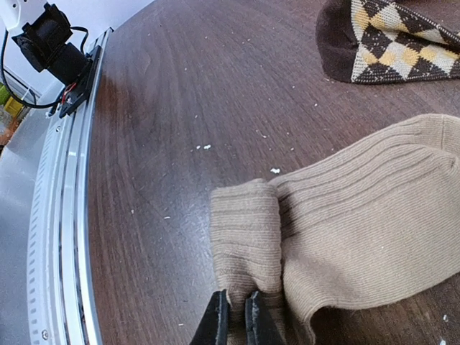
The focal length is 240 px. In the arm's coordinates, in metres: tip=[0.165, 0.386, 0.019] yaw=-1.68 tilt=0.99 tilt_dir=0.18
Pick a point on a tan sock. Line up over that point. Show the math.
Tan sock: pixel (355, 230)
Where the gripper would land: (237, 301)
Offset right in the picture ≈ 0.052 m
Offset up in the picture ≈ 0.025 m
Picture right, in the arm's axes = (cos(yaw), sin(yaw)) = (cos(-1.68), sin(-1.68)) = (-0.109, -0.994)
Picture up, in the arm's axes = (-sin(yaw), cos(yaw)) = (0.994, -0.109)
Move = offset right × picture right + offset up × picture up = 0.052 × (-0.109, -0.994) + 0.025 × (0.994, -0.109) = (0.019, -0.054) m
Goal = tip + move = (0.165, 0.386) + (0.019, -0.054) = (0.184, 0.332) m
Length of the move = √(0.019² + (-0.054)²) = 0.057 m
Lined up before the move (within 0.02 m)? 0.057 ≥ 0.02, so no
